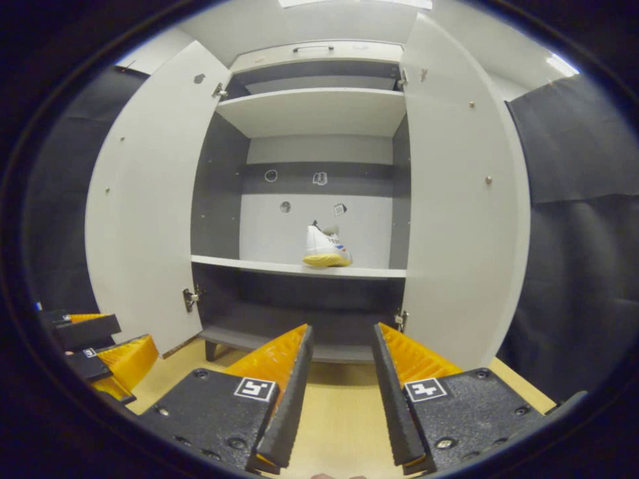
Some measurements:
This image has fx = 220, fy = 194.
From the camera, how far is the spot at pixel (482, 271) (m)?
approximately 0.141 metres
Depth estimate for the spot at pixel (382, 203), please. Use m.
approximately 0.616 metres
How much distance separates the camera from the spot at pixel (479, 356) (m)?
approximately 0.115 metres
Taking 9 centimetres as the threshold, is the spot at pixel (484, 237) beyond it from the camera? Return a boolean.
true
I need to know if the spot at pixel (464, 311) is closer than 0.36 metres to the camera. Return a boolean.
true
